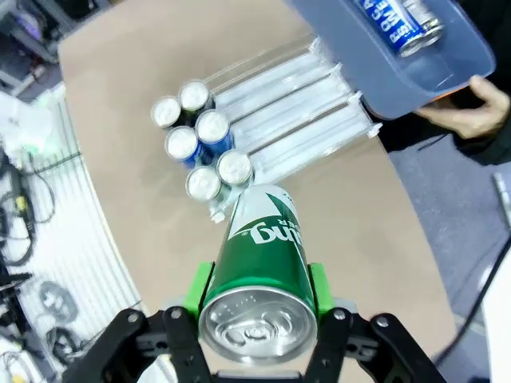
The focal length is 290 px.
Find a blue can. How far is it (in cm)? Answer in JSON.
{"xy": [213, 127], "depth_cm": 42.3}
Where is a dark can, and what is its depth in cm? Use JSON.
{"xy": [196, 99], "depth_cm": 44.6}
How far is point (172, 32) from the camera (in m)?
0.593
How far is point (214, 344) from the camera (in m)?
0.107
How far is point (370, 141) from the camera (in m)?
0.554
